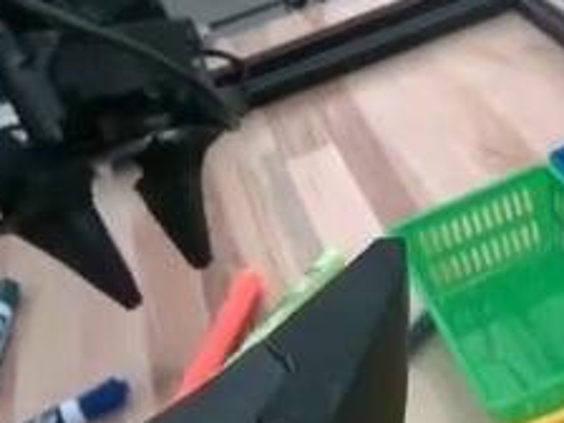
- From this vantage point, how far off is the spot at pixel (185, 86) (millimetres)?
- The camera is 464 mm from the spot at pixel (185, 86).
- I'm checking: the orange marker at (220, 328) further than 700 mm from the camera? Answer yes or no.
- no
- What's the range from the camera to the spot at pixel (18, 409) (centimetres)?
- The depth is 56.5 cm.
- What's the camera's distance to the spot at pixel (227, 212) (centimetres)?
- Its depth is about 65.8 cm.
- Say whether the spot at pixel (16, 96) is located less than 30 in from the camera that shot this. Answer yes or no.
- yes
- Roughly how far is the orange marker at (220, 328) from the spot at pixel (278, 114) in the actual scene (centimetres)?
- Approximately 27.0 cm.
